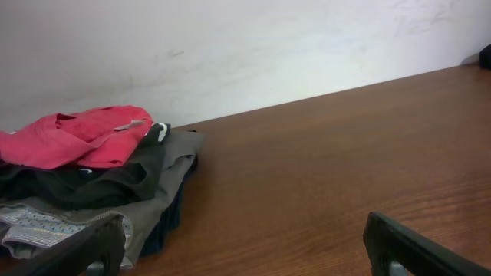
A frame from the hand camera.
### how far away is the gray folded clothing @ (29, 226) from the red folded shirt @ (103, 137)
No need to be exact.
5 inches

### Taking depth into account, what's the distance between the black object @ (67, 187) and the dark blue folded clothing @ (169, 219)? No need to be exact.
5 inches

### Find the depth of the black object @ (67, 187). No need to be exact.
11 inches

